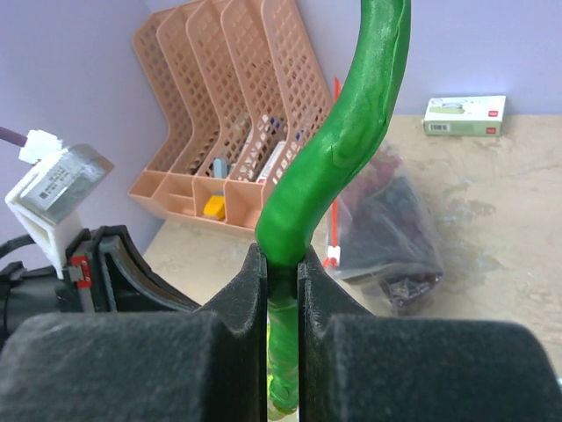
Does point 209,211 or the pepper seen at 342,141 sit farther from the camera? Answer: Point 209,211 is farther.
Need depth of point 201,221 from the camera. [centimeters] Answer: 64.5 centimeters from the camera.
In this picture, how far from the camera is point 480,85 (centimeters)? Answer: Somewhere near 53.3 centimeters.
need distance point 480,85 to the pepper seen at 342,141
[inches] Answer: I get 21.9 inches.
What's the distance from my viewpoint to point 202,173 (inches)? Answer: Estimated at 25.5 inches.
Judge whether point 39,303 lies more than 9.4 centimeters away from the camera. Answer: Yep
